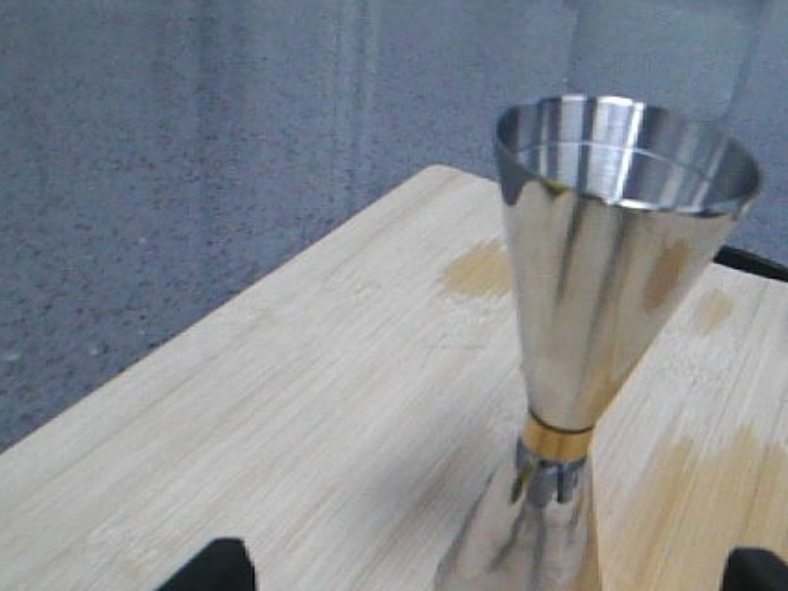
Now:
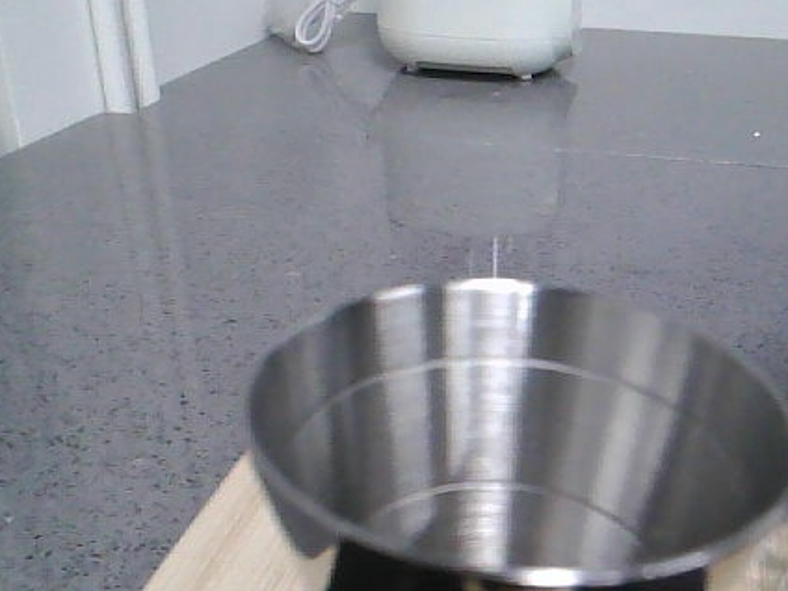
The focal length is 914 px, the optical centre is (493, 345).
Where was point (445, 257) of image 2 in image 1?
[611, 89]
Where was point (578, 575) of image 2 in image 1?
moved
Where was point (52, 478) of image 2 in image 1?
[271, 166]
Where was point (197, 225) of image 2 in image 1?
[405, 25]
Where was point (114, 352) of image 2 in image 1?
[326, 98]
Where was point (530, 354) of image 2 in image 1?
moved
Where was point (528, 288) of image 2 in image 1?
moved
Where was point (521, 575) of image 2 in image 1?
moved
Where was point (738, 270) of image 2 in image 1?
out of view
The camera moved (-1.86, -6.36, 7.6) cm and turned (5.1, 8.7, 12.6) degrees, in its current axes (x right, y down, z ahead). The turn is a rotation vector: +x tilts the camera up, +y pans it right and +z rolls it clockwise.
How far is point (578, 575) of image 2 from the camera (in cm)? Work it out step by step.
Match in image 1: it moved, so can't triangulate
Depth ≈ 5.9 cm
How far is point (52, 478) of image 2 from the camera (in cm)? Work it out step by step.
Match in image 1: (271, 166)
Lens distortion: small
Without the rotation = (271, 166) rotated by (-5.1, -8.7, -12.6) degrees = (95, 312)
Parallax in y = 312 − 478 = -166 px
Pixels from centre = 312 − 345 = -33 px
Depth = (focal length × move down − pixels from centre × move ahead) / parallax = (914 × (-6.36) − (-33) × 7.6) / (-166) = (-5813.04 − (-250.8)) / (-166) = -5562.24 / (-166) = 33.5 cm
